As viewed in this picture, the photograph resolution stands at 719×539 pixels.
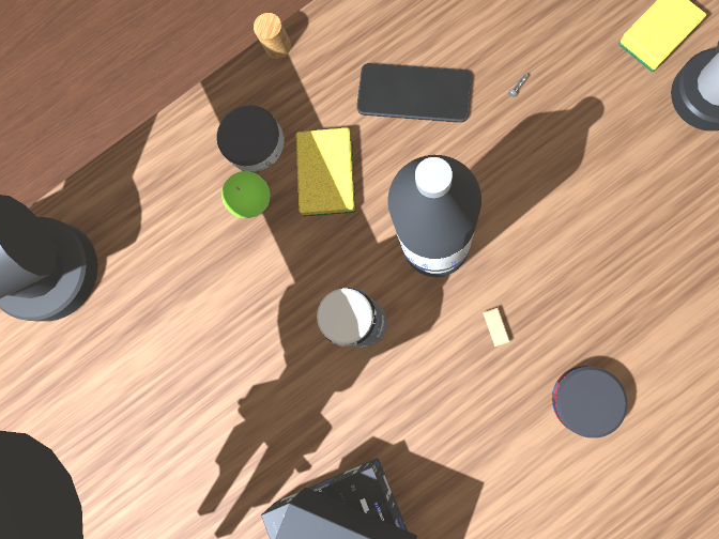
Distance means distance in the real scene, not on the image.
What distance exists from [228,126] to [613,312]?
56.1 centimetres

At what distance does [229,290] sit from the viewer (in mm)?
807

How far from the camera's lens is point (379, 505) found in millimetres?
681

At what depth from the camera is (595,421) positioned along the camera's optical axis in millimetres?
686

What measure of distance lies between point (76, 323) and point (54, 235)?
0.397ft

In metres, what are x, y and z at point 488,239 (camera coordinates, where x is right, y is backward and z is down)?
(0.171, -0.769, -0.040)

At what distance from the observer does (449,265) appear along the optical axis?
2.255 feet

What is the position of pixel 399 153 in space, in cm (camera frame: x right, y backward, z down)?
(5.5, -80.1, -15.8)

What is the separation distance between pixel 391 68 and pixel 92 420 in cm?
62.0

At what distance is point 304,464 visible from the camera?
0.761 meters

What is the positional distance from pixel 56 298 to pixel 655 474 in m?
0.794

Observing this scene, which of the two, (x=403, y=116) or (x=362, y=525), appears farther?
(x=403, y=116)

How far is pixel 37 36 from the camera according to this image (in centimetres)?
162.6

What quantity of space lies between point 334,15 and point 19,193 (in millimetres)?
1113

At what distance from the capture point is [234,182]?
0.768 m

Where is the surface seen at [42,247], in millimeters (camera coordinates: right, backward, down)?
(-382, -741, -27)

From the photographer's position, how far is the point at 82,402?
2.667 feet

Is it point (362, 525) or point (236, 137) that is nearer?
point (362, 525)

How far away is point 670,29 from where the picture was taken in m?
0.747

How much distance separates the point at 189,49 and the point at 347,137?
96.4 cm
